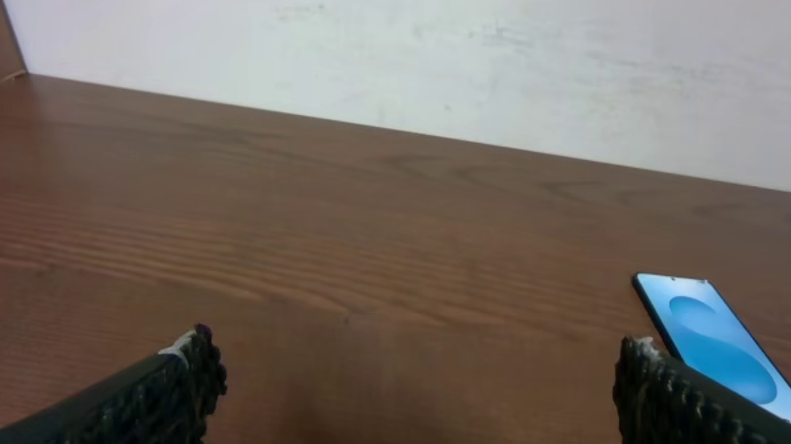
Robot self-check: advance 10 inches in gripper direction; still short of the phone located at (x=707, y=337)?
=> No.
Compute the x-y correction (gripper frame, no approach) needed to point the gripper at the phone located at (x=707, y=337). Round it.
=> Right: 22 centimeters / down: 16 centimeters.
